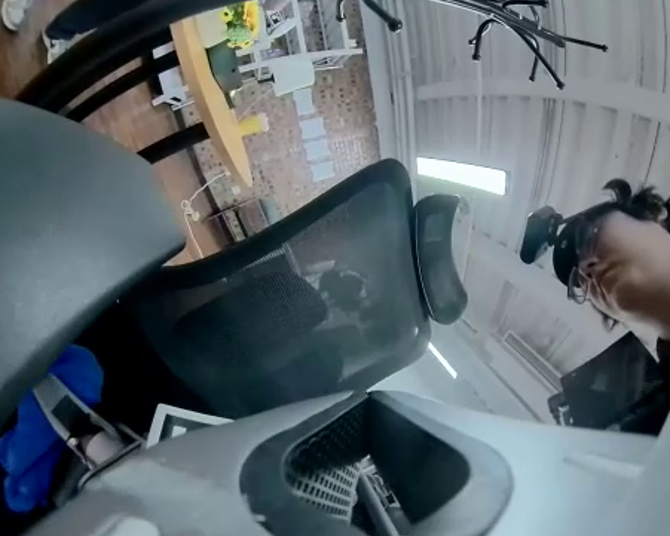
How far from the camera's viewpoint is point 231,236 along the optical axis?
235.4 centimetres

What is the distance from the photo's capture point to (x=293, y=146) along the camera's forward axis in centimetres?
224.2

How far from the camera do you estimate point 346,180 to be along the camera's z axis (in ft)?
1.183

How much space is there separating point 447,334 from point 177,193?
3537 mm

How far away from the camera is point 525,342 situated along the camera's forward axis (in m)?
1.859

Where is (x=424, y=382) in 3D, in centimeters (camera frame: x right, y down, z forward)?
(151.6, 200.1, 343.8)

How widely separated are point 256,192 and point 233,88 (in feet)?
5.679

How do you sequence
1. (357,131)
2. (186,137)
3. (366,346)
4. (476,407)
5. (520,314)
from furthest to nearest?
(476,407)
(357,131)
(520,314)
(186,137)
(366,346)

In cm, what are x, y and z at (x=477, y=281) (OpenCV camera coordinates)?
(167.0, 15.2, 232.4)

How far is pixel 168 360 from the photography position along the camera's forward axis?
30.3 cm

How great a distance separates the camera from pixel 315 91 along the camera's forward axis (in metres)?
2.030

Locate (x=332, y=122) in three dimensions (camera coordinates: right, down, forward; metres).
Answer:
(-0.061, -1.588, 2.221)

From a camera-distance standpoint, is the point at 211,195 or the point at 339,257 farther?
the point at 211,195

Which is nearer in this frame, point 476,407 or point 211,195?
point 211,195

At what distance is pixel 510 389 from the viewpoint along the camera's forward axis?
1968 millimetres

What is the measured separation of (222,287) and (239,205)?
7.175 feet

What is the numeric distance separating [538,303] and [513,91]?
185.5 centimetres

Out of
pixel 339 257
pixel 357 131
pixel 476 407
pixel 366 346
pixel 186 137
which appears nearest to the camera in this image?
pixel 339 257

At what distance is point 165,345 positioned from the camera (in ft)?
0.966

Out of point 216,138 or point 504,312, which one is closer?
point 216,138

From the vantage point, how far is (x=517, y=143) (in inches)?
54.35

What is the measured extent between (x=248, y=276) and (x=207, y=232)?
197.8cm

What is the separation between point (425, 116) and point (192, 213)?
8.407 ft
